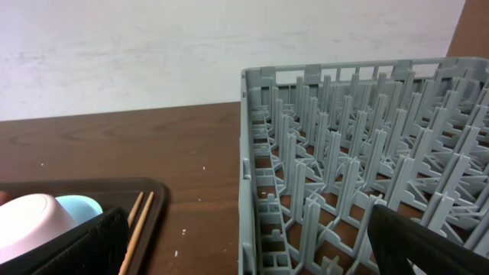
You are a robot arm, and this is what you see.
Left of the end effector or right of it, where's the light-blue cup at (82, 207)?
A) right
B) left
B
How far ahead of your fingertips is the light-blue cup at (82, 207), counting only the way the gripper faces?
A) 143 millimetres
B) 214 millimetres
A
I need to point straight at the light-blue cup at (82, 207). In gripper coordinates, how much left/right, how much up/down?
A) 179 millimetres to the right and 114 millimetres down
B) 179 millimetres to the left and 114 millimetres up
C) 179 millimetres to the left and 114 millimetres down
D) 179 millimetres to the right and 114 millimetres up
C
